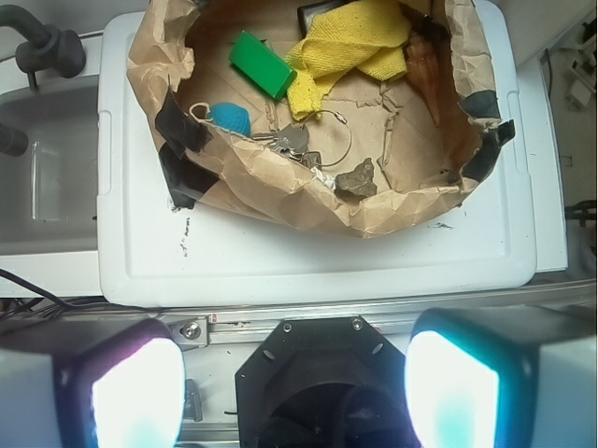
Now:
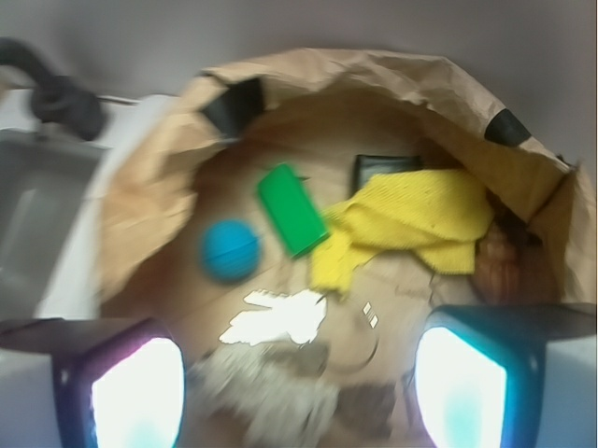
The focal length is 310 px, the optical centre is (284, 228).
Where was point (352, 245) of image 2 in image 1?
[315, 80]
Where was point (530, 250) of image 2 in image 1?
[442, 40]
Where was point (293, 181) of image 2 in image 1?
[256, 42]
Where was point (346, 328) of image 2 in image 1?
[327, 140]
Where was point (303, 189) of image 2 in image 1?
[264, 47]
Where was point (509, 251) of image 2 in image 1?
[427, 46]
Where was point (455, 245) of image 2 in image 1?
[388, 52]
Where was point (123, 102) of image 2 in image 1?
[93, 35]
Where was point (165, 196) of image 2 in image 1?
[176, 51]
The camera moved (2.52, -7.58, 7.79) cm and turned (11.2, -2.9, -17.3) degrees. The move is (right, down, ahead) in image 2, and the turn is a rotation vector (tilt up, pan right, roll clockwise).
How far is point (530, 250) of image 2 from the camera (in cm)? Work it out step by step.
In image 1: (442, 40)
Lens distortion: too large to triangulate
Depth ≈ 18.7 cm
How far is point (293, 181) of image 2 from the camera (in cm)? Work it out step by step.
In image 1: (256, 42)
Lens distortion: too large to triangulate
Depth ≈ 22.0 cm
